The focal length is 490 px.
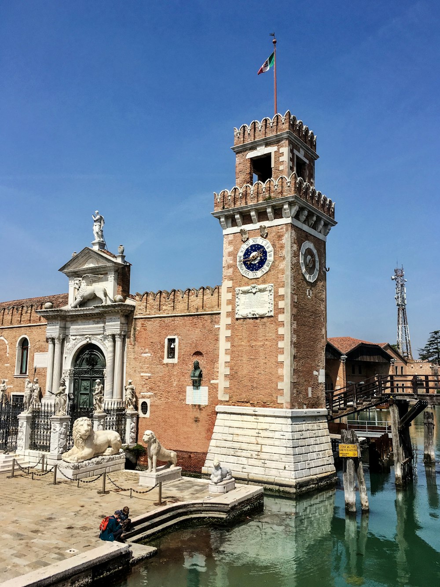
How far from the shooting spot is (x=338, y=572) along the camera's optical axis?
11430 millimetres

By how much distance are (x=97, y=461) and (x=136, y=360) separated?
22.2 ft

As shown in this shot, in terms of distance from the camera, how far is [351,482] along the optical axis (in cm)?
1562

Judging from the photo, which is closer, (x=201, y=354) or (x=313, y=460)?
(x=313, y=460)

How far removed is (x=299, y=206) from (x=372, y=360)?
88.6 ft

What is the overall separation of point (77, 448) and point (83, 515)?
5003 mm

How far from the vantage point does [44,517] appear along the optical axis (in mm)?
12352

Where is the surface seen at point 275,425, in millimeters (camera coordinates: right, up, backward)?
(2072, -4905, -18219)

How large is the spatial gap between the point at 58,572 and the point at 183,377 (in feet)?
43.5

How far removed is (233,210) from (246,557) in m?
13.3

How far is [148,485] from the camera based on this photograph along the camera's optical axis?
52.1 feet

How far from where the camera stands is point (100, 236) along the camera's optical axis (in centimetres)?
2598

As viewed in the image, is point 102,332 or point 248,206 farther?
point 102,332

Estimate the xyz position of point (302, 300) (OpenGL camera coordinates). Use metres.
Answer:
(3.37, -0.29, -19.86)

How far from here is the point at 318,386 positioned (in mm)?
20250

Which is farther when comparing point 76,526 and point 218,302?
point 218,302

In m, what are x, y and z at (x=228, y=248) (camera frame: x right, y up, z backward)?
(0.37, 1.95, -21.16)

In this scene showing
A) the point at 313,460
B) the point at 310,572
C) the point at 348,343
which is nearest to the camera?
the point at 310,572

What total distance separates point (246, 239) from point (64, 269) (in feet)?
35.9

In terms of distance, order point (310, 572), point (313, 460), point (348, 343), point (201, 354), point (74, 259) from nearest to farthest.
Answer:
point (310, 572)
point (313, 460)
point (201, 354)
point (74, 259)
point (348, 343)

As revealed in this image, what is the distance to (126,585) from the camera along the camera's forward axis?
390 inches

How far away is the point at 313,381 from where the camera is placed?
65.5 feet

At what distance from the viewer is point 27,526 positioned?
38.2ft
